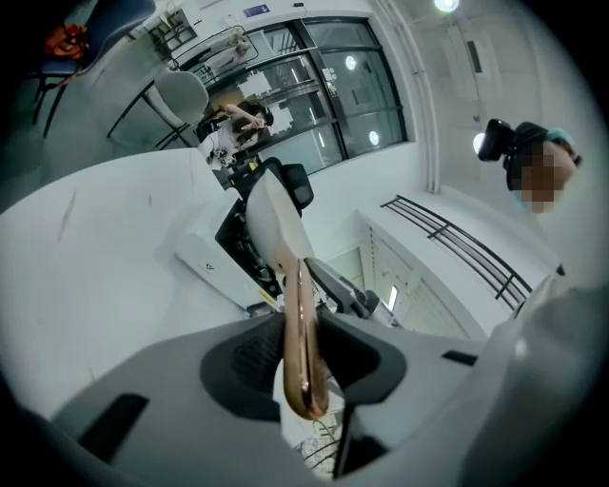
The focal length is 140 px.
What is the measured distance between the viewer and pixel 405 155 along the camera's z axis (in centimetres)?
270.8

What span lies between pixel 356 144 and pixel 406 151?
4.329 ft

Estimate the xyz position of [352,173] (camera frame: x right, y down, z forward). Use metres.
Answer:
(1.072, -1.505, 2.812)

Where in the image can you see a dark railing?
[456, 247]

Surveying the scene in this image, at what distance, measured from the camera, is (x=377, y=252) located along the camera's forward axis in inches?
144.91

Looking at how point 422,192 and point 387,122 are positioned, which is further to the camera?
point 422,192

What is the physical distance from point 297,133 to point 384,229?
8.210 feet

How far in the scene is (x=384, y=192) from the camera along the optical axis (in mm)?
3156

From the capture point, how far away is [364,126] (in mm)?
2512

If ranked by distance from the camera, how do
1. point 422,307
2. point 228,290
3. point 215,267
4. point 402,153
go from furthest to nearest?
point 402,153, point 422,307, point 228,290, point 215,267

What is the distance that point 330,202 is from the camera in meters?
3.076

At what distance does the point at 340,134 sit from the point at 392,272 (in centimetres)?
335.1

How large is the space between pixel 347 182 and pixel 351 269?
2.724 metres

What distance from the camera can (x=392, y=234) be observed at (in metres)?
2.316

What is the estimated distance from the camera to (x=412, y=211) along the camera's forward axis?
2.702m

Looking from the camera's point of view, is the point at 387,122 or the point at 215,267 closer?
the point at 215,267

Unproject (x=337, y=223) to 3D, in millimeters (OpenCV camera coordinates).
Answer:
(838, -497, 3387)

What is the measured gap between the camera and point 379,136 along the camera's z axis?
105.32 inches
